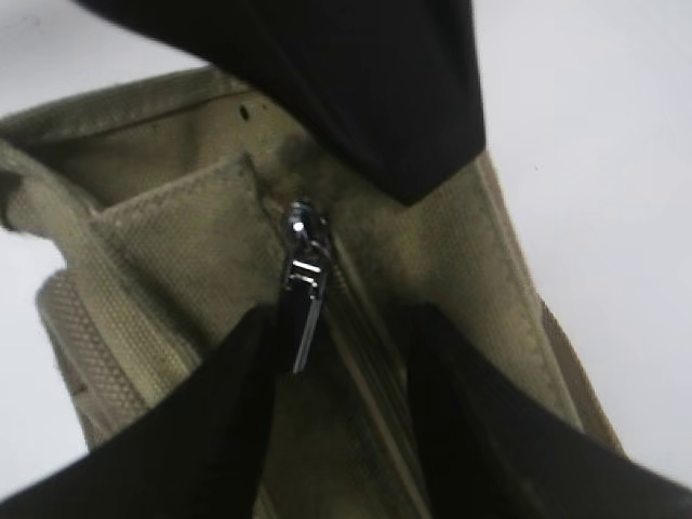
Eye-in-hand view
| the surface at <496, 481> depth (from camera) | 6 centimetres |
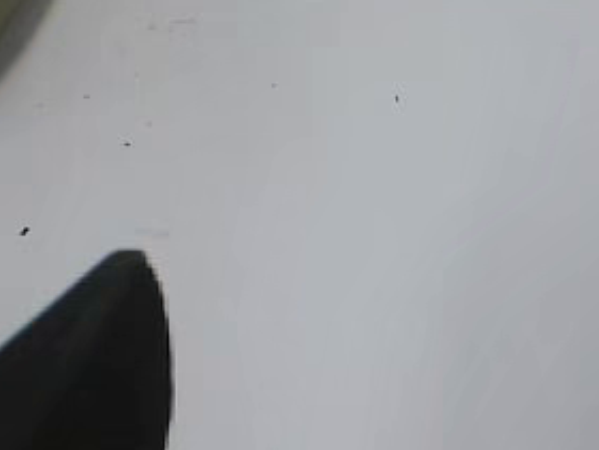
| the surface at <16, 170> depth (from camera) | 41 centimetres |
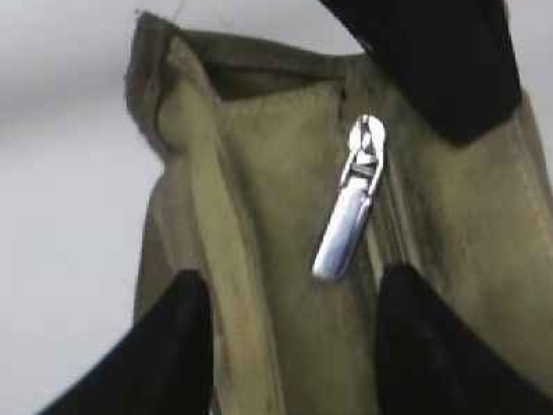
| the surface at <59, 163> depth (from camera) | 35 centimetres |
